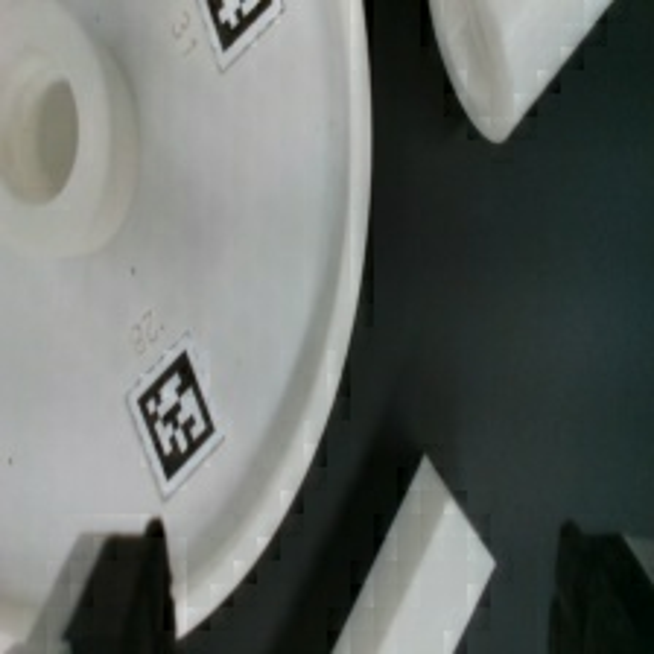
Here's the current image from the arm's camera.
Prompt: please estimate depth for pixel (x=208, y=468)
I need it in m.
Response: Approx. 0.170 metres

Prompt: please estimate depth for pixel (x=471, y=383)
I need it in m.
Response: Approx. 0.181 metres

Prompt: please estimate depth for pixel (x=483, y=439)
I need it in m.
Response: Approx. 0.183 metres

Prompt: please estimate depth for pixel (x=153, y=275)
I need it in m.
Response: Approx. 0.163 metres

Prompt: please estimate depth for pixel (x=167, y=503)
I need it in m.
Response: Approx. 0.170 metres

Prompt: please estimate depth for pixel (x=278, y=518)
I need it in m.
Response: Approx. 0.174 metres

